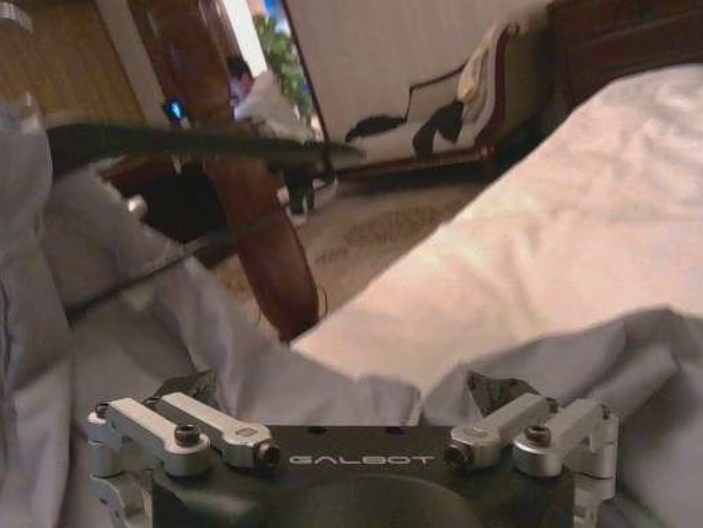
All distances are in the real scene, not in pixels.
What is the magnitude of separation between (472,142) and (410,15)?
1.27m

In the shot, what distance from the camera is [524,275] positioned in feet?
1.88

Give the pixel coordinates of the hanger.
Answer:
(192, 141)

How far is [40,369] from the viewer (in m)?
0.34

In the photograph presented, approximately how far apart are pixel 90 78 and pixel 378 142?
111.32 inches

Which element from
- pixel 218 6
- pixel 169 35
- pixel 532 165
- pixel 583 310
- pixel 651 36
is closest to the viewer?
pixel 583 310

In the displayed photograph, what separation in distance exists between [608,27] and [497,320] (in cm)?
264.9

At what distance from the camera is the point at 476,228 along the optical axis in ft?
2.35

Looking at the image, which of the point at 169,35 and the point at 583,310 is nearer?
the point at 583,310

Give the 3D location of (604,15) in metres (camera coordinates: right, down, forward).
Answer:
(1.221, -1.204, 2.586)

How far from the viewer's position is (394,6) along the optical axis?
368.9 cm

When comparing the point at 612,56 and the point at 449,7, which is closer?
the point at 612,56

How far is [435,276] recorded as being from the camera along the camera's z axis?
62.2 cm

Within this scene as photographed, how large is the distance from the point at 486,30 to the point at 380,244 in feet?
5.55

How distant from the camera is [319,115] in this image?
14.885ft

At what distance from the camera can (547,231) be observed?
0.64 m

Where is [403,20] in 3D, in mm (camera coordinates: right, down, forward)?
(365, -1719, 3701)

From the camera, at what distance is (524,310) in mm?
526
